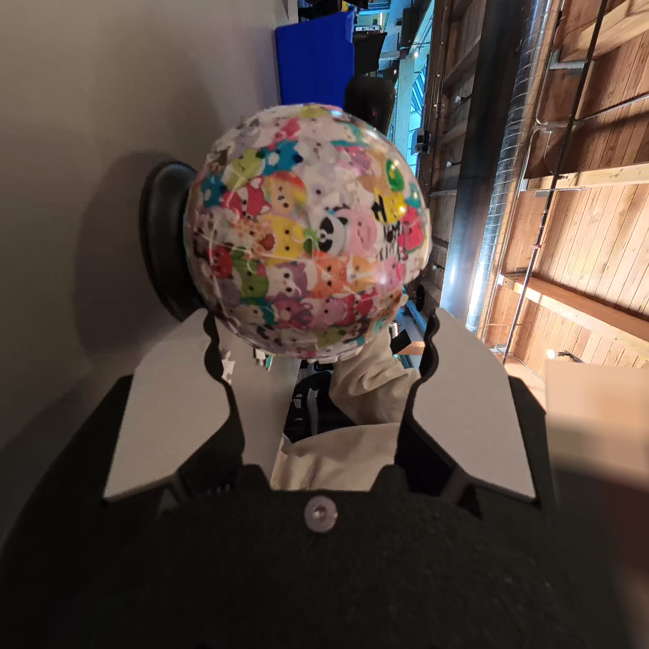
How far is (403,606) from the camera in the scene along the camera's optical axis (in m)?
0.039

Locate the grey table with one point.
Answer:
[70, 175]

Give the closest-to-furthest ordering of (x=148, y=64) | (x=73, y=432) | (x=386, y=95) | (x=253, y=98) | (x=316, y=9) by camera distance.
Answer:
(x=73, y=432) < (x=148, y=64) < (x=386, y=95) < (x=253, y=98) < (x=316, y=9)

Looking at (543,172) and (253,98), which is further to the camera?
(543,172)

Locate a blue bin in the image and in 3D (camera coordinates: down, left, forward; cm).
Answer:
(312, 59), at (-34.7, 1.5, 35.7)

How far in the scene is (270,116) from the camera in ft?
0.352

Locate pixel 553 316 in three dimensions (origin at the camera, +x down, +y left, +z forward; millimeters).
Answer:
(-102, -2950, 3513)

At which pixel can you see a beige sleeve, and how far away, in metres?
[368, 386], 0.442 metres

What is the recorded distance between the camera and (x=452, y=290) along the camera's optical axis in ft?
14.754

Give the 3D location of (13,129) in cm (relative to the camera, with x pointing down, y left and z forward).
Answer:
(-5.2, 8.4, 7.3)

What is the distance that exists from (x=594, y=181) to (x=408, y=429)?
3760mm

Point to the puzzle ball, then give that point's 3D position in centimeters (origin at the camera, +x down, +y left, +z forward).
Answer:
(305, 232), at (-3.2, 0.7, 9.5)

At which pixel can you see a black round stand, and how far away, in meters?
[161,239], 0.128 meters

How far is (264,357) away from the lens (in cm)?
29.3

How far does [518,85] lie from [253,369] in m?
4.357

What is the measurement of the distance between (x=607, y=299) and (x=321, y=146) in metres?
3.993

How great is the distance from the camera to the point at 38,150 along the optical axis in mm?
79

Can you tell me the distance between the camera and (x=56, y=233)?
3.31 inches

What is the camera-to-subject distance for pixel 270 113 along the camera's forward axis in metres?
0.110

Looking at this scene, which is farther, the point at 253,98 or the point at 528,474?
the point at 253,98

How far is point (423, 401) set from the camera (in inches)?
2.96

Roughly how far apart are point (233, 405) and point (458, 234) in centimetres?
477.6
